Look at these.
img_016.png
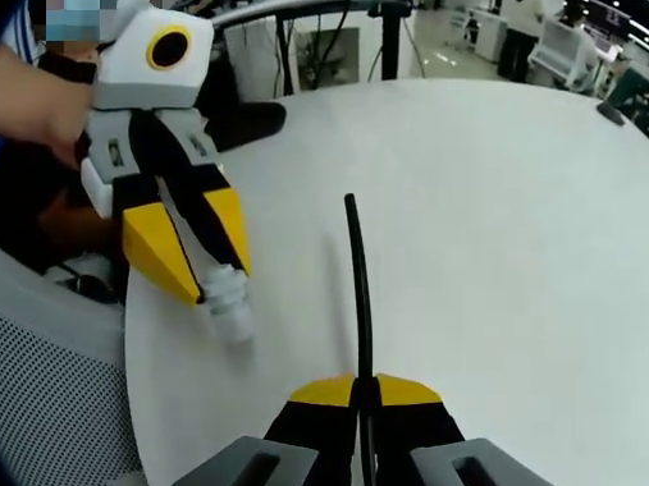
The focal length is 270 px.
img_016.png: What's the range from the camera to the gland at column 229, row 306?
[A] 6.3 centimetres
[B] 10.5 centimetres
B
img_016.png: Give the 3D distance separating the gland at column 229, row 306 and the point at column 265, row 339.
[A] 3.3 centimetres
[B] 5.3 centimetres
B
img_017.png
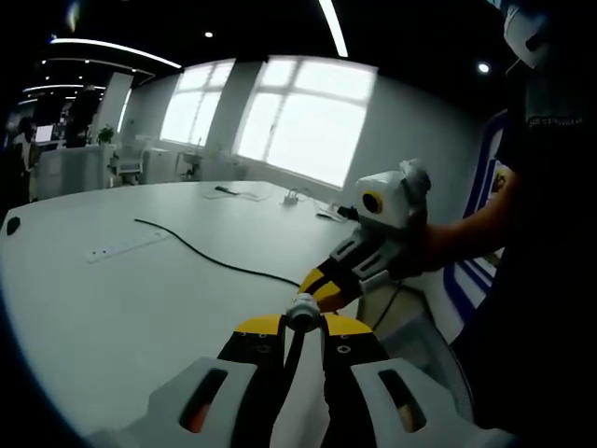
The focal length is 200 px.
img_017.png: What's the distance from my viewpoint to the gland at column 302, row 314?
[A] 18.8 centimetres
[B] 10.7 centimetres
B
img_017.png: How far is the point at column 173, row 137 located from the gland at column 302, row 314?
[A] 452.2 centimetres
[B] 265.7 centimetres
A
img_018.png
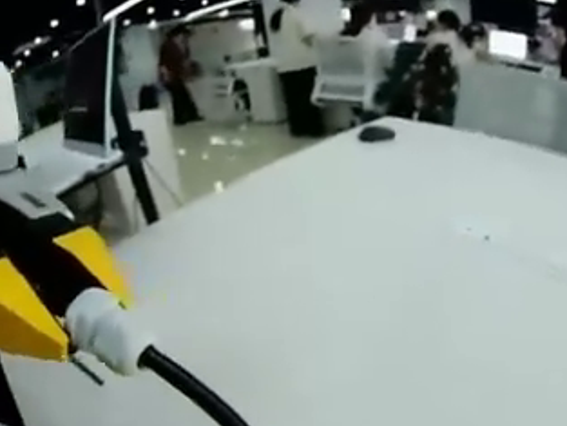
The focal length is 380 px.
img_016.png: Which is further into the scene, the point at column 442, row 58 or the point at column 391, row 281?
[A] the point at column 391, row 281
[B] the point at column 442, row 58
B
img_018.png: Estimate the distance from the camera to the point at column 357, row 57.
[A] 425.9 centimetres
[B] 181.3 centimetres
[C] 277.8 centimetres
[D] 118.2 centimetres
C
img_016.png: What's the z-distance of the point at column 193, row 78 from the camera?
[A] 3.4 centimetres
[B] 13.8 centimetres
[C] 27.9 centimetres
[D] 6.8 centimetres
B
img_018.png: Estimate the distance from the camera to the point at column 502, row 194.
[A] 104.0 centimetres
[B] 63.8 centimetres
B
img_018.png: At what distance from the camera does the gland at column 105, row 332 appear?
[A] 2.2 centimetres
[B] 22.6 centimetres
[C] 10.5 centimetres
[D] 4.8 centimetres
C
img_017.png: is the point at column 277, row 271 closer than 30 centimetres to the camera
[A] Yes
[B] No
B
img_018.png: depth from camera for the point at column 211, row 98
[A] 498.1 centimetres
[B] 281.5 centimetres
A
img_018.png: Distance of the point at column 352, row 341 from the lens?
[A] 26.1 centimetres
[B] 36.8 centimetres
B
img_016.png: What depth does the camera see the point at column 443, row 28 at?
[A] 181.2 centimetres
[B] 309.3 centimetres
B
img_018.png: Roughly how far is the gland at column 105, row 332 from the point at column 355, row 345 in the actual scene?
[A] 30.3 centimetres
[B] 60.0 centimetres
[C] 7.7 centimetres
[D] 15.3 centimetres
A
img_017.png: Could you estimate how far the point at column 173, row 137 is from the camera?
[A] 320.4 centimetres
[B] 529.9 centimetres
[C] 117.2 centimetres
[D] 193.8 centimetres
A
